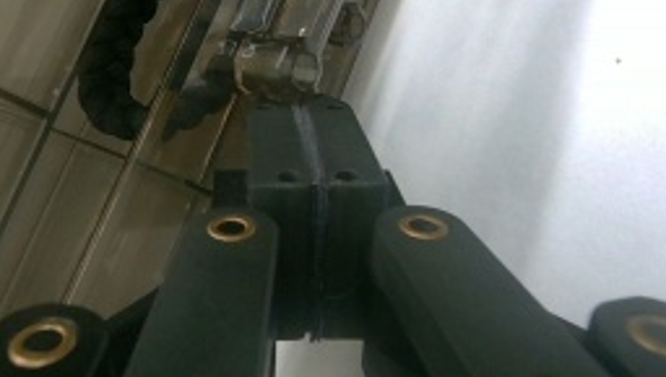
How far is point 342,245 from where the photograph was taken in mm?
84

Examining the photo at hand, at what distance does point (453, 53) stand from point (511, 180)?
36 millimetres

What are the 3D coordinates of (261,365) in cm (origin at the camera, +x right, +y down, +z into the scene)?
(-0.7, 1.6, 5.4)

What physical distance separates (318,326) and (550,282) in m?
0.05

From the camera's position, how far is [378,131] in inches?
5.66

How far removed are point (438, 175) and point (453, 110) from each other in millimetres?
16

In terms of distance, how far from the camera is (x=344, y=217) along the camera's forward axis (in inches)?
3.24

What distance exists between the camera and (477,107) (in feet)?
0.43

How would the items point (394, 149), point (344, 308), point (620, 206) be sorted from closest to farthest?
1. point (344, 308)
2. point (620, 206)
3. point (394, 149)

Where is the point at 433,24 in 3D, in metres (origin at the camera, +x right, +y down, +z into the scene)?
(0.025, -0.042, 0.146)

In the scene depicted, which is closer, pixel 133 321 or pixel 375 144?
pixel 133 321

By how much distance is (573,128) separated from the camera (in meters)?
0.12

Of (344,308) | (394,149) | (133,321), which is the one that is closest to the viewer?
(133,321)

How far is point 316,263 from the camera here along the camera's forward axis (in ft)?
0.28

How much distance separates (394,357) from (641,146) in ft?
0.23

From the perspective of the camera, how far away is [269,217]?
7.5 centimetres

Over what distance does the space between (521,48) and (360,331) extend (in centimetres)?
7.9

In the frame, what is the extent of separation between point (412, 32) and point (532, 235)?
0.06m

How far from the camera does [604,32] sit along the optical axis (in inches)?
4.90

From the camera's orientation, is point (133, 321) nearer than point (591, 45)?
Yes

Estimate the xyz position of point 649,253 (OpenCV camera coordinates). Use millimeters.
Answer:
(55, 11, 108)

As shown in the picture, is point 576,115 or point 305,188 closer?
point 305,188

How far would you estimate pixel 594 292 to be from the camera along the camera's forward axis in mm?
111
